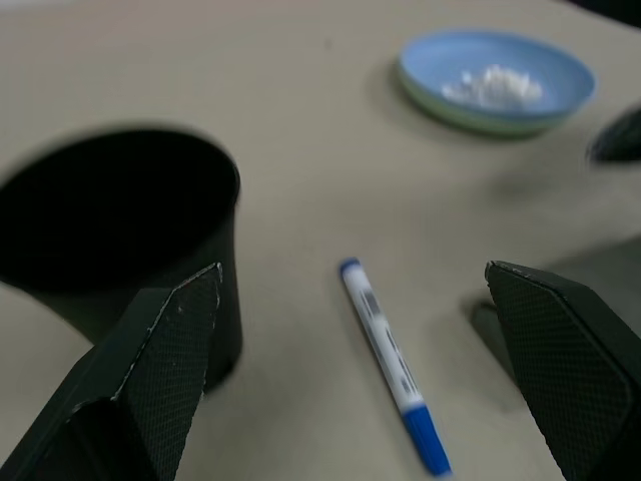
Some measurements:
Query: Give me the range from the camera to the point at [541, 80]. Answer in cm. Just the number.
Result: 40.9
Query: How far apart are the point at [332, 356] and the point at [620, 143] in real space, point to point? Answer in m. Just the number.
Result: 0.194
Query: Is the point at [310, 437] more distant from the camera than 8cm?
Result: Yep
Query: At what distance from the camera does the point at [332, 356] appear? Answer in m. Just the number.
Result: 0.218
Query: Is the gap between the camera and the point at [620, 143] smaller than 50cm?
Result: Yep
